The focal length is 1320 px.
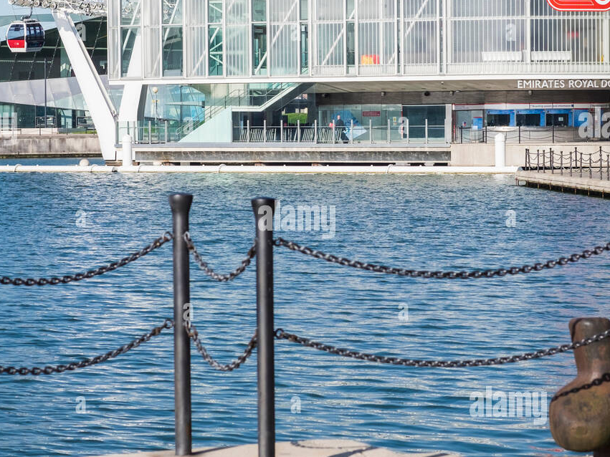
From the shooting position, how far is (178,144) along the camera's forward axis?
7493 cm

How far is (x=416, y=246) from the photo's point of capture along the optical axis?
1338 inches

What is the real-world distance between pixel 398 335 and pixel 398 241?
16024 mm

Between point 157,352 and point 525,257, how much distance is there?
1440 cm

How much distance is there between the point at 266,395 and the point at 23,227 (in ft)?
118

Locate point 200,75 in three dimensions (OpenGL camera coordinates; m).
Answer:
(-6.08, 8.89, -76.70)

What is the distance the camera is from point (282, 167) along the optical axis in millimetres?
72443

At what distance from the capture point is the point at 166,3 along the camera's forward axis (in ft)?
253

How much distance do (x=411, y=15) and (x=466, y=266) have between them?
47.1 meters

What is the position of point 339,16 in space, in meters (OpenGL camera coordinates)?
(1.95, 12.04, -75.12)

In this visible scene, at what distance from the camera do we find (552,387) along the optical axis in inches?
601

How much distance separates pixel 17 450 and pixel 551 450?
16.8ft

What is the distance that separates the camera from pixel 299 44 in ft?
247

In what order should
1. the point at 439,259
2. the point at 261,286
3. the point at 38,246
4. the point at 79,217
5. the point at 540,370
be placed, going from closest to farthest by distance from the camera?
the point at 261,286
the point at 540,370
the point at 439,259
the point at 38,246
the point at 79,217

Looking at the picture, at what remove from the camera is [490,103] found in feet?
250

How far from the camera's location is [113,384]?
1609cm

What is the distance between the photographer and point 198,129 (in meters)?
75.7

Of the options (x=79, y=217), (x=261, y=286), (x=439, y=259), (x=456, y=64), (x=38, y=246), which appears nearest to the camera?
(x=261, y=286)

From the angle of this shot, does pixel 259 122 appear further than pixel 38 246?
Yes

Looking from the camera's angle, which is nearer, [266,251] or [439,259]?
[266,251]

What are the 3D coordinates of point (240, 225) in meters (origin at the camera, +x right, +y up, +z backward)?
(-2.01, 0.08, -41.06)

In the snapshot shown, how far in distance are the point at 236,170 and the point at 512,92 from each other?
57.3 ft

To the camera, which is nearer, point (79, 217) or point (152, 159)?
point (79, 217)
